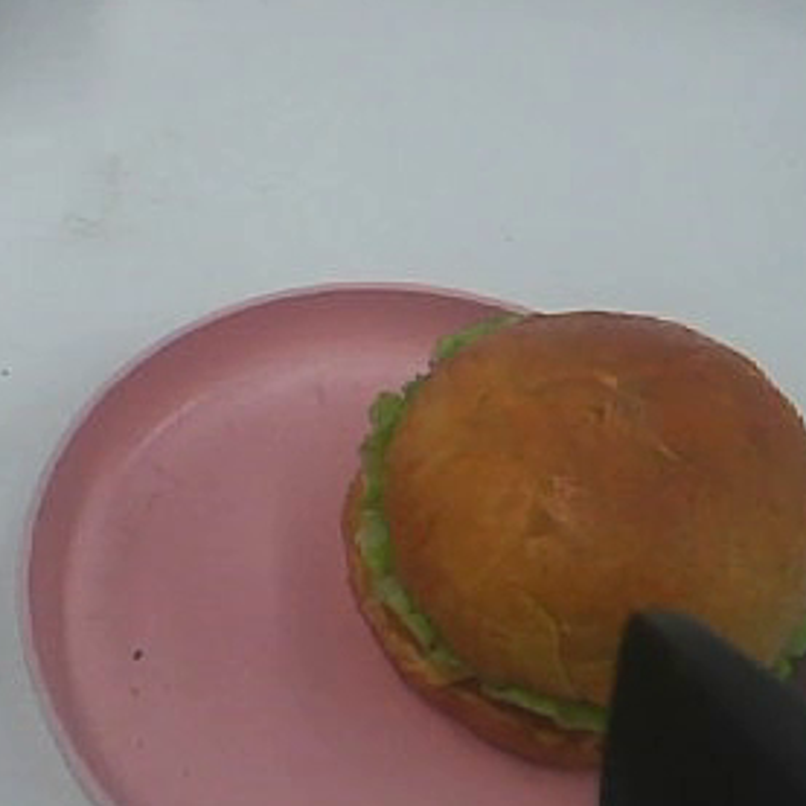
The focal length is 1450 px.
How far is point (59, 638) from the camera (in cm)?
37.7
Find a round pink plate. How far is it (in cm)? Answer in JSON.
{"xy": [234, 717], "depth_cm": 36.9}
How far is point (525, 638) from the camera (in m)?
0.316
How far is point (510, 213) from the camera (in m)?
0.510
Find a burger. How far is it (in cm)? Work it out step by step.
Position in the image: (583, 469)
Edges: (369, 622), (801, 419)
Apparent size = √((801 - 369)² + (622 - 419)²) = 477 px
Actual size ≈ 11.1 cm
Distance from the camera = focal length × actual size / apparent size = 1450 × 11.1 / 477 = 33.7 cm
